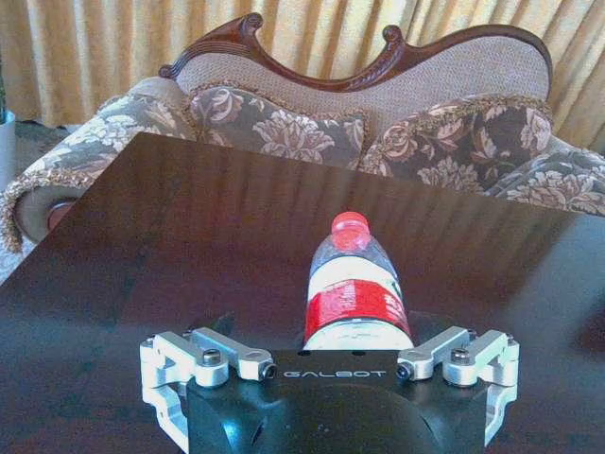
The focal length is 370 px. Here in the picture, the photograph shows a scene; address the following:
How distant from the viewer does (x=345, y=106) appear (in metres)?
1.556

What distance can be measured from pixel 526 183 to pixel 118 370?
53.49 inches

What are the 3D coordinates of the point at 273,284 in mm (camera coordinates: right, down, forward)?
(-26, 44, 310)

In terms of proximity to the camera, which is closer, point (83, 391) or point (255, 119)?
point (83, 391)

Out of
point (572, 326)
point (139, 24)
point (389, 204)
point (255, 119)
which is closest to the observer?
point (572, 326)

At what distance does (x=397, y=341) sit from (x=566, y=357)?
21.9cm

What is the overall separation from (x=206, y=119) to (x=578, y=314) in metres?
1.222

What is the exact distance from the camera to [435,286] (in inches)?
13.97

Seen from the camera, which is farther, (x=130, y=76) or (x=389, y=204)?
(x=130, y=76)

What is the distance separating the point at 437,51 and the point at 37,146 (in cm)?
203.5

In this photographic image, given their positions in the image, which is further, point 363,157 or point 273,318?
point 363,157

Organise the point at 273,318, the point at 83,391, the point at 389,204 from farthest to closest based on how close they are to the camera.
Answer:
the point at 389,204 > the point at 273,318 > the point at 83,391

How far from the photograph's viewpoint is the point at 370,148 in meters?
1.520

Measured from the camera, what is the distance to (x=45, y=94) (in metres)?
1.964

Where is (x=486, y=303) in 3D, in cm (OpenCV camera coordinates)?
(17.3, 6.9, 35.3)

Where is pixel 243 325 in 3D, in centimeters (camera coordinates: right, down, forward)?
(-4.4, 6.8, 26.6)

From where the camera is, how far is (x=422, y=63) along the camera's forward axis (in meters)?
1.574

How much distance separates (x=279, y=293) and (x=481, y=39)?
66.07 inches

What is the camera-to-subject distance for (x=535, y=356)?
1.026 ft

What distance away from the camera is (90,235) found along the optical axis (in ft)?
1.010

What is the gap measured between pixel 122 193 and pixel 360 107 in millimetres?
1361

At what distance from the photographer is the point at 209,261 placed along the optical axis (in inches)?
12.42

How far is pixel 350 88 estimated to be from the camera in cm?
160.2
